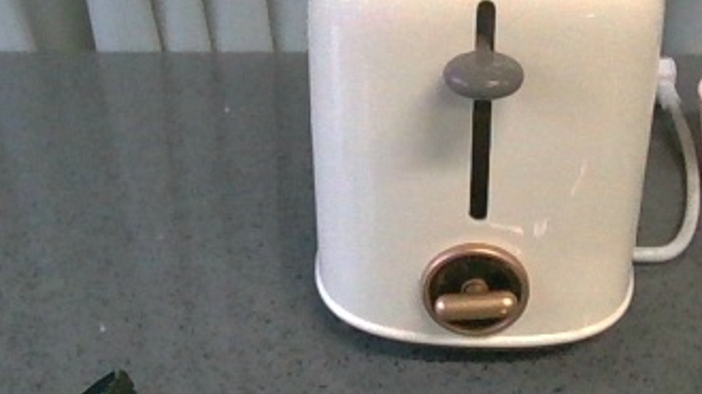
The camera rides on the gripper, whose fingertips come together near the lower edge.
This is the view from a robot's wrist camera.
I want to know how far the toaster at (486, 45) is from the camera. A rough figure will do. Tell me briefly.
Answer:
Looks like 27 cm.
To center the gripper on the toaster at (486, 45), go left or right? Answer in a sentence.
Answer:
For the toaster at (486, 45), it's right.
